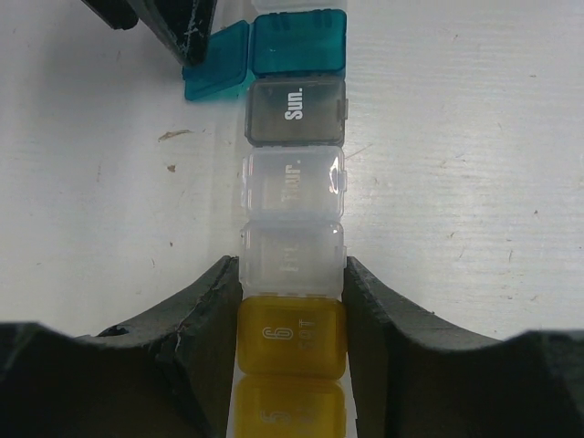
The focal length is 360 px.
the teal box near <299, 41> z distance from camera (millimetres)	142
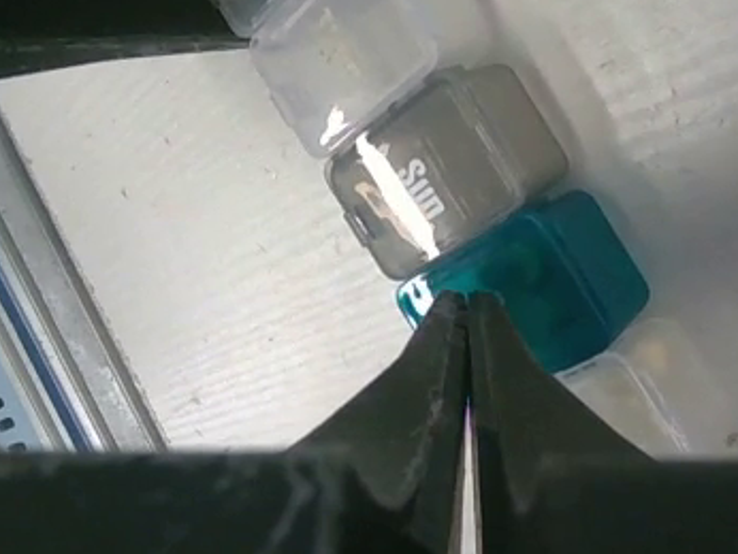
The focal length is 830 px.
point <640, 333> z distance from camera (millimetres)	149
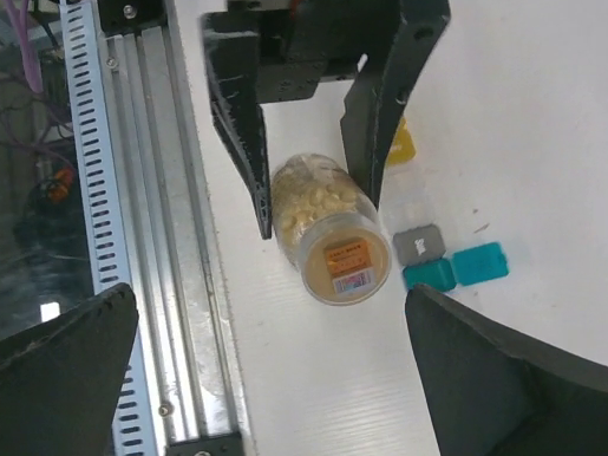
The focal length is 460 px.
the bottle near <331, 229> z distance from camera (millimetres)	187
